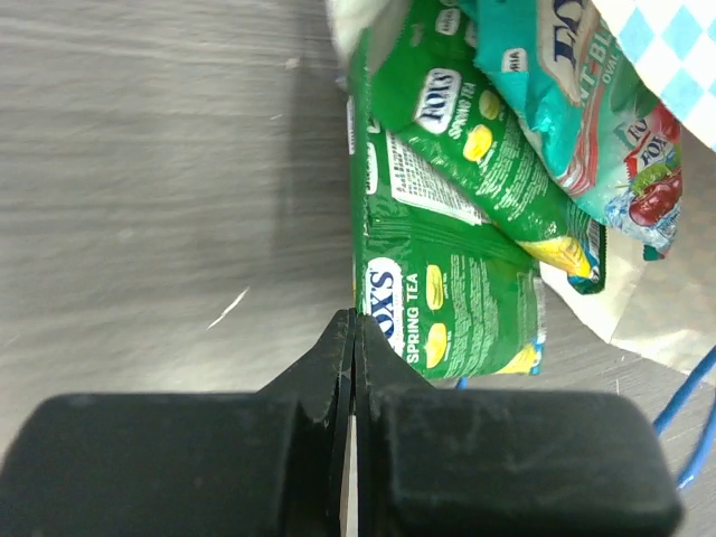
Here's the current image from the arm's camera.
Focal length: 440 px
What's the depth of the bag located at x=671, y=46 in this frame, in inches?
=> Roughly 4.8 in.
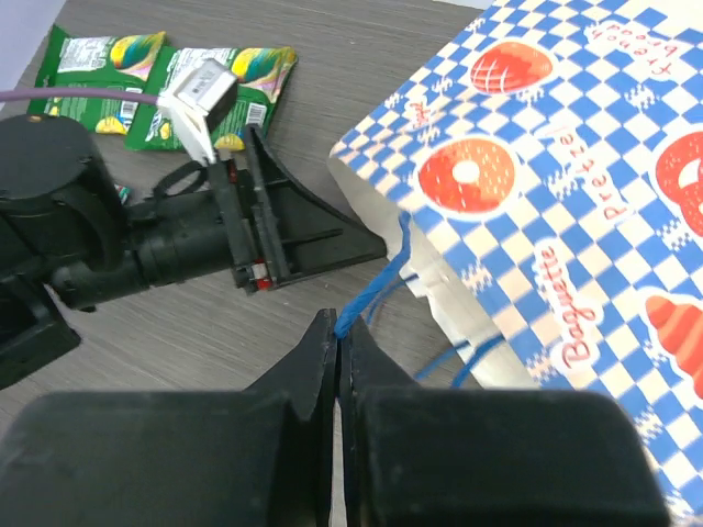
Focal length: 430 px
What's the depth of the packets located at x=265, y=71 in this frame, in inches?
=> Roughly 17.8 in.
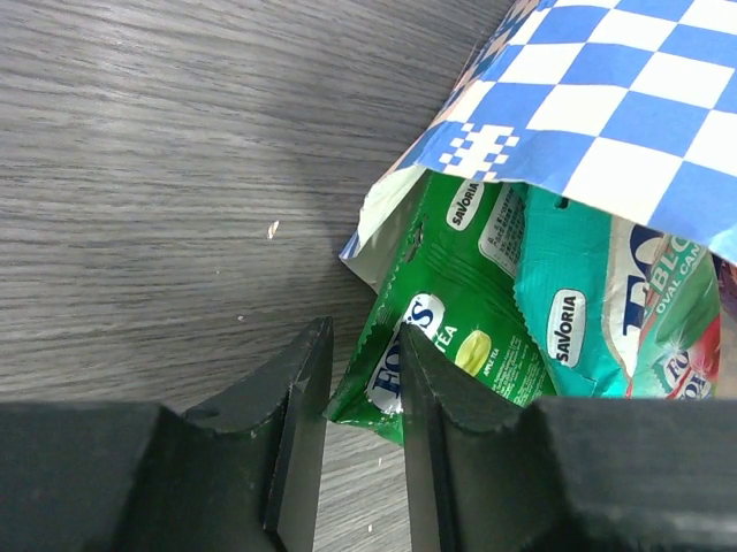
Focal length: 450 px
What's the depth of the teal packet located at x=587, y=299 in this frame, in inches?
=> Roughly 5.1 in.
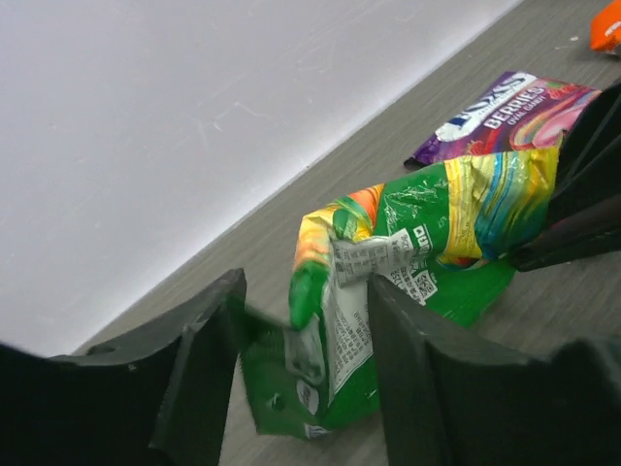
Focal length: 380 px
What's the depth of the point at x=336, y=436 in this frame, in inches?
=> Roughly 7.9 in.
